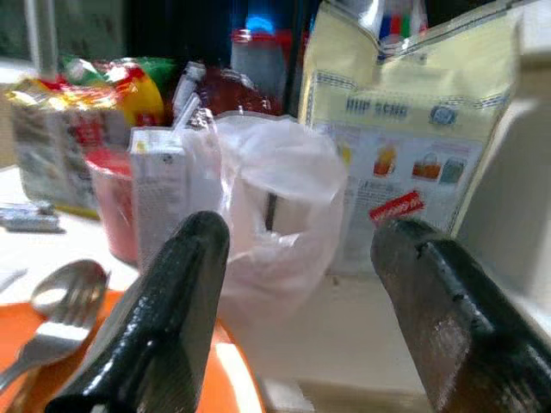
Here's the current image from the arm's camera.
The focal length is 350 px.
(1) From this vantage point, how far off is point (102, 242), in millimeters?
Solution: Maybe 329 mm.
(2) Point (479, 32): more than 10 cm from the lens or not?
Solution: Yes
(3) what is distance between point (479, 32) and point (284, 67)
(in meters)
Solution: That's roughly 0.204 m.
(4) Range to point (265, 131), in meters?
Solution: That's 0.187 m.
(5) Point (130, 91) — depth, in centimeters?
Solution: It's roughly 35.6 cm from the lens.
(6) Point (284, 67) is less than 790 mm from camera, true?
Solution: Yes
